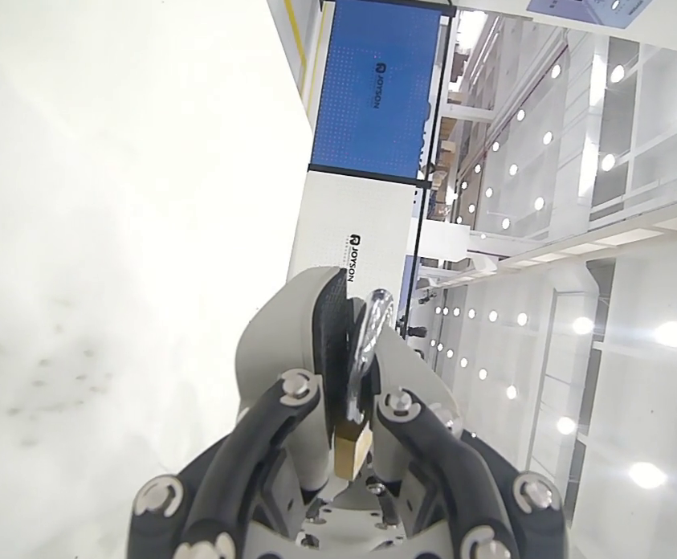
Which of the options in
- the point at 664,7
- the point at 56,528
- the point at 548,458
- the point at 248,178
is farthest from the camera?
the point at 548,458

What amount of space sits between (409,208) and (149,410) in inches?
114.18

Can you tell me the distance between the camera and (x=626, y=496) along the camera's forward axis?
3.903m

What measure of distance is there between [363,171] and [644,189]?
10.553 ft

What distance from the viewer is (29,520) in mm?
187

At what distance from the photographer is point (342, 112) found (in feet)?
10.173

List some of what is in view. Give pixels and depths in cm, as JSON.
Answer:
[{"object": "silver shackle", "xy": [370, 331], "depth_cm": 11.8}]

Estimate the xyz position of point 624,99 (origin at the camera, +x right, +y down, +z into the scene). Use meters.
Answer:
(3.287, -2.090, 4.237)

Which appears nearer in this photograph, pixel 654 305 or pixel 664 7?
pixel 664 7

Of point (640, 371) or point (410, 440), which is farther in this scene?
point (640, 371)

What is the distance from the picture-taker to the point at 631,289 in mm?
4295

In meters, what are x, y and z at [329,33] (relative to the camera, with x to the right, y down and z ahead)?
(-0.069, -1.945, 3.126)

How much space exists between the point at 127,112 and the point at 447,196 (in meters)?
6.494

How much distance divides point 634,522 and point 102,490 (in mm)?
5550

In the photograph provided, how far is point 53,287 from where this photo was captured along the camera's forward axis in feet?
0.608

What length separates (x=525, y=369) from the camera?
5667 mm

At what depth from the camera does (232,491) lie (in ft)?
0.223

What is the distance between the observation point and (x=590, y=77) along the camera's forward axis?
4488 millimetres
